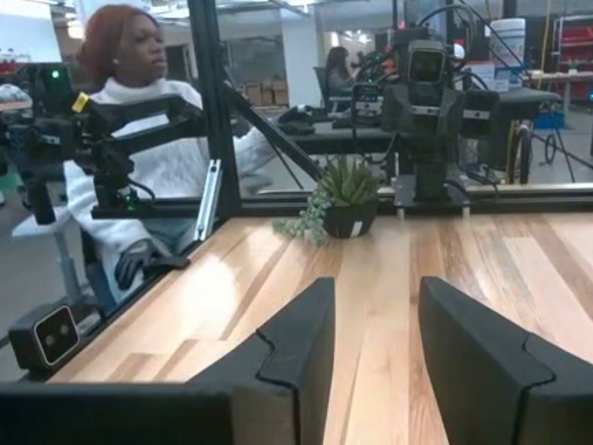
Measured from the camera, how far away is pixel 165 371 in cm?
41.0

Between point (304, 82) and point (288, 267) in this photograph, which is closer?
point (288, 267)

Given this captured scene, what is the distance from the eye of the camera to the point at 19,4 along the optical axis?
14.693 feet

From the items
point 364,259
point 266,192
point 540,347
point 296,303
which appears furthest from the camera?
point 266,192

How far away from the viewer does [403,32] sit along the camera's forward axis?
0.597 meters

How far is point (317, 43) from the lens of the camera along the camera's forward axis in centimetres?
425.1

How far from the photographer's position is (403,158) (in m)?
0.782

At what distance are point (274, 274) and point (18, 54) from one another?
16.525 ft

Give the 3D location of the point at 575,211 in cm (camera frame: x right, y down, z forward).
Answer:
(45.2, -1.8, 68.1)

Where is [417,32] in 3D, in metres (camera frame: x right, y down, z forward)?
(0.164, -0.259, 0.589)

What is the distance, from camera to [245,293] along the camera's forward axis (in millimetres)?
536

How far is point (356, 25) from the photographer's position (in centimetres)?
418.2

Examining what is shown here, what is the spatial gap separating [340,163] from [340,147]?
2.142 ft

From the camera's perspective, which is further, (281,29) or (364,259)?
(281,29)

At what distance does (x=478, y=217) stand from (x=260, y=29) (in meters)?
4.057

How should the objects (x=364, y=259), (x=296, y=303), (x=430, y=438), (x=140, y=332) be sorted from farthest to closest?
(x=364, y=259) > (x=140, y=332) > (x=430, y=438) > (x=296, y=303)

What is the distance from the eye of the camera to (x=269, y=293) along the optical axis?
0.530m

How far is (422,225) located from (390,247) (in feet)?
0.334

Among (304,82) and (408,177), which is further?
(304,82)

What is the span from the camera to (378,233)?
0.681m

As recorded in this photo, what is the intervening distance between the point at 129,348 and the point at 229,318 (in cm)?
10.0

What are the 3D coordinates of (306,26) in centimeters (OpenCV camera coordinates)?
(9.8, -186.1, 421.8)

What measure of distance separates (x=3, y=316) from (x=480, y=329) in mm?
2808
